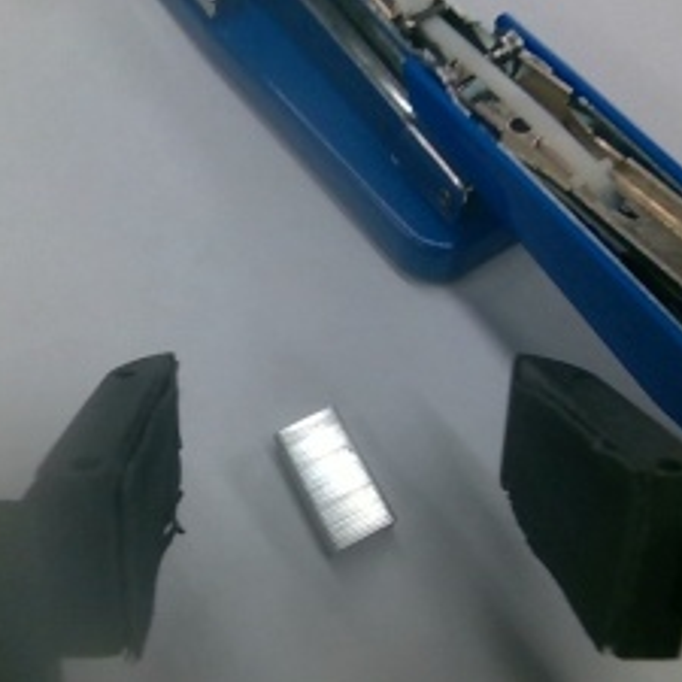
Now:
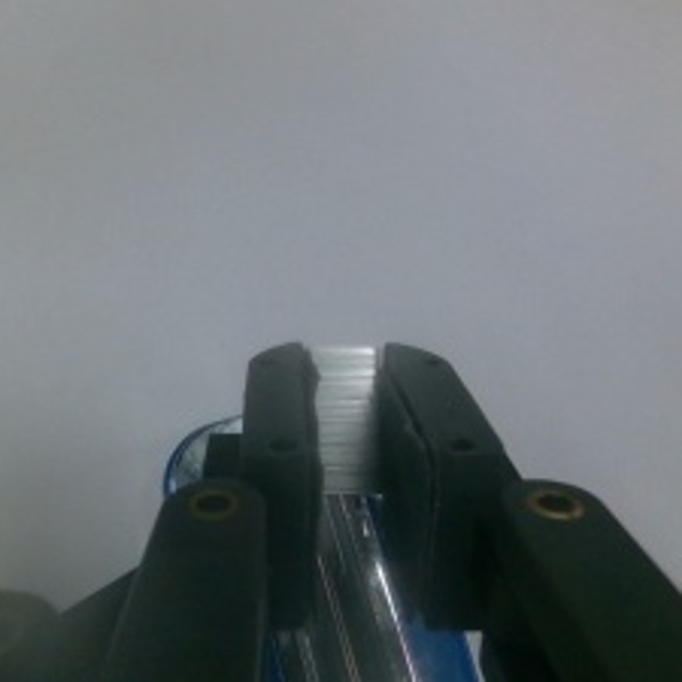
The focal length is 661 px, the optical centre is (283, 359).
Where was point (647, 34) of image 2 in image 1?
out of view
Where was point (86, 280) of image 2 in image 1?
out of view
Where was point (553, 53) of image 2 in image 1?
out of view
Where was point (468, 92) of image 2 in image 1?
out of view
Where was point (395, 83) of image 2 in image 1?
out of view
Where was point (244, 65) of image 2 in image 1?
out of view
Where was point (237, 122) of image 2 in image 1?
out of view
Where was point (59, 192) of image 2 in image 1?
out of view
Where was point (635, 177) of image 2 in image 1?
out of view
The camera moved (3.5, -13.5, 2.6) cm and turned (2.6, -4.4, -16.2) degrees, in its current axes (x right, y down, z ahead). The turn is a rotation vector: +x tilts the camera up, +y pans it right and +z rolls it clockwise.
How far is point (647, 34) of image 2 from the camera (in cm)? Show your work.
In image 1: out of view, so can't triangulate
Depth ≈ 23.4 cm
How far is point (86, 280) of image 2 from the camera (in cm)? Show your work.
In image 1: out of view, so can't triangulate
Depth ≈ 18.8 cm
